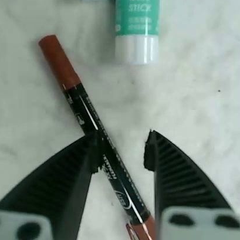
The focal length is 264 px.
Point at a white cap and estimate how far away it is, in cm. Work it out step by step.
Position in the image: (137, 50)
Edges: (115, 49), (158, 49)
Apparent size = 158 − 115 = 43 px
Actual size ≈ 1.9 cm
Distance = focal length × actual size ÷ apparent size = 264 × 1.9 ÷ 43 = 11.7 cm
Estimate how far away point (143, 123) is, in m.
0.137
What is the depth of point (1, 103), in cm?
12.8
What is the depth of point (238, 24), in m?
0.136
